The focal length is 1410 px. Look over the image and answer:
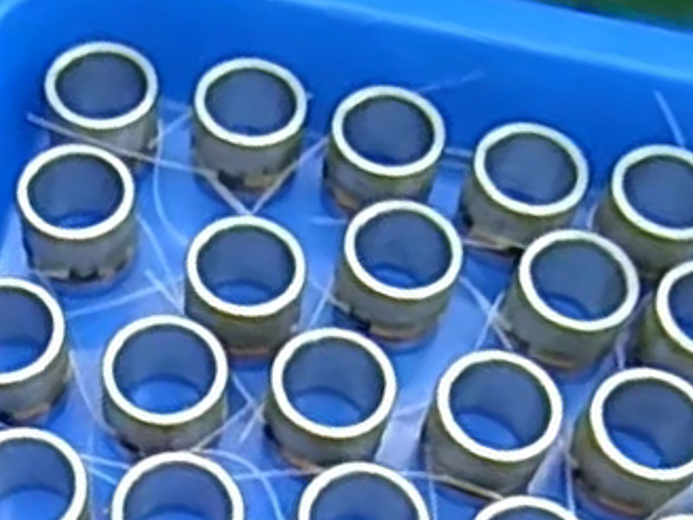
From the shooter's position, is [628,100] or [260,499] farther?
[628,100]

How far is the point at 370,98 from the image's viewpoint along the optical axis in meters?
0.319

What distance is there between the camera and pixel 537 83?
33.1cm

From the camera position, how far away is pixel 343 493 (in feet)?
0.932

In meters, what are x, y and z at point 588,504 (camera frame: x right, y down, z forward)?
(0.049, 0.050, 0.289)

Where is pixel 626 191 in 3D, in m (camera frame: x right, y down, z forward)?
(0.061, -0.015, 0.317)

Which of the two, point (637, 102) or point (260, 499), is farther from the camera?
point (637, 102)

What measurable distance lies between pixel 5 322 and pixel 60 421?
24 mm

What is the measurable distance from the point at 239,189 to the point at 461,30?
62mm

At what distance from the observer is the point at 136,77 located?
322 millimetres

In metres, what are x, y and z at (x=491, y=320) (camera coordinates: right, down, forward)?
(0.031, 0.013, 0.310)

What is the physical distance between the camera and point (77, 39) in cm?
31.5

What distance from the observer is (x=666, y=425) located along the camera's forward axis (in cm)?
29.9

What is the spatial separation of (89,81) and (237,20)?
0.036 m

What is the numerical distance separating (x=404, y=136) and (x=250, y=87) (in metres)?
0.036

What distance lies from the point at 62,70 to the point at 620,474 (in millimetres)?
148

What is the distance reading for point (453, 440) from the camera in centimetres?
28.0

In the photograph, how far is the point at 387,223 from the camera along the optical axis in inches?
11.93

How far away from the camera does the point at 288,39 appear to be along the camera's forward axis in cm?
32.6
